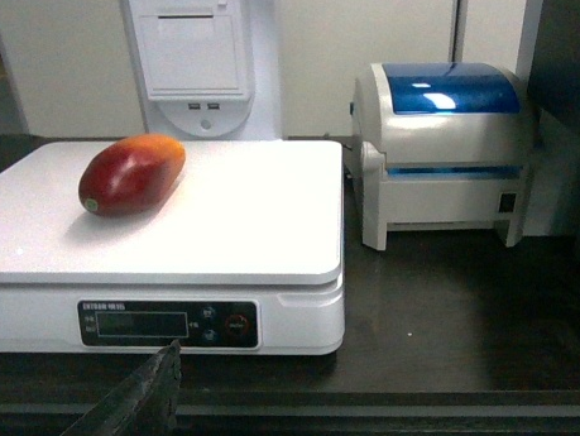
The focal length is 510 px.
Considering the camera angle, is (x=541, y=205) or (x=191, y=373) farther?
(x=541, y=205)

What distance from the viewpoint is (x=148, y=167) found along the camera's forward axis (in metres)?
0.428

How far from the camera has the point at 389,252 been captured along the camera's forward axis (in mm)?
545

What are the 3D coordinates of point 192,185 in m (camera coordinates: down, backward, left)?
(-0.031, -0.505, 0.093)

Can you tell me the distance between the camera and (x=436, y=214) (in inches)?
20.69

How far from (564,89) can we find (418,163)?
0.144m

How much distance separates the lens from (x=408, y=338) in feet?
1.384

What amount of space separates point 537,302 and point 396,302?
0.432 feet

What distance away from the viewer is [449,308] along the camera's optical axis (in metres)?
0.454

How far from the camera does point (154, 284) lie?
1.216 feet

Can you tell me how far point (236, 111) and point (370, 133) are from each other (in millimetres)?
224

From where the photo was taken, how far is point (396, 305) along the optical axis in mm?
464

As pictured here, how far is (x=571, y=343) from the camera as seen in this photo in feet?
1.320

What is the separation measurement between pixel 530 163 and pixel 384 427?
0.293m

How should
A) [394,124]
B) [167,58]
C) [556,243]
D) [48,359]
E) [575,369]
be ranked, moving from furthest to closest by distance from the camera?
[167,58] → [556,243] → [394,124] → [48,359] → [575,369]

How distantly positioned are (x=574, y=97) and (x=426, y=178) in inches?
6.13

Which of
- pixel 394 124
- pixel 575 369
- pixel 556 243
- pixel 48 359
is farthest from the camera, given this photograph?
pixel 556 243

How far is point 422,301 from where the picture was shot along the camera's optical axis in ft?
1.530

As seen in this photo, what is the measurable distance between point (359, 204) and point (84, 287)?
0.308 meters

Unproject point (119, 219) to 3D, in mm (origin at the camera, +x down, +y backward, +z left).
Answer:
(2, -444, 142)

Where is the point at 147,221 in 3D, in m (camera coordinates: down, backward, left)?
(0.004, -0.436, 0.117)

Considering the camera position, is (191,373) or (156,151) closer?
(191,373)

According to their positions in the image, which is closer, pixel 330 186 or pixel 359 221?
pixel 330 186
